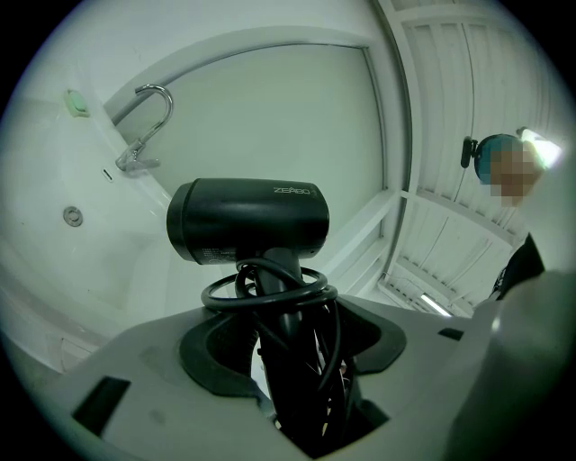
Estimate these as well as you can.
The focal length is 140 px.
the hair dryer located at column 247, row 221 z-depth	90 mm
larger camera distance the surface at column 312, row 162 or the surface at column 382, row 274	the surface at column 382, row 274
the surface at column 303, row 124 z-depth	651 mm
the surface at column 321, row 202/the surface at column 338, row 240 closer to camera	the surface at column 321, row 202
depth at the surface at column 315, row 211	100 mm
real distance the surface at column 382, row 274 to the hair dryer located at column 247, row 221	3738 mm
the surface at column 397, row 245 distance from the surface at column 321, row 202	2480 mm
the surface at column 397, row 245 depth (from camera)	1863 mm
